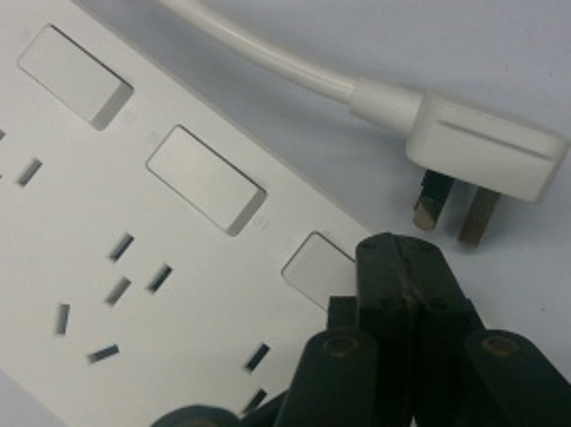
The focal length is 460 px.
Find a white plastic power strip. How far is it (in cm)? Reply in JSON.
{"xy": [127, 252], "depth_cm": 11.4}
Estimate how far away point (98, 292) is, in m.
0.114
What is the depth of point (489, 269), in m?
0.135
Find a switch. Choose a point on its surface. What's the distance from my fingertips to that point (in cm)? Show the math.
Where the fingertips would meet: pixel (388, 273), depth ~ 11.2 cm
Switch: pixel (77, 79), depth ~ 11.6 cm
Forward = object depth - fingertip depth = 11.6 - 11.2 = 0.4 cm
Right of the fingertips ~ -7.9 cm
Down from the fingertips ~ -4.9 cm
Straight-line distance = sqrt(forward**2 + right**2 + down**2) = sqrt(0.4**2 + (-7.9)**2 + (-4.9)**2) = 9.3 cm
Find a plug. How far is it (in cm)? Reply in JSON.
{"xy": [476, 146], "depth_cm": 10.3}
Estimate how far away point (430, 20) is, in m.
0.139
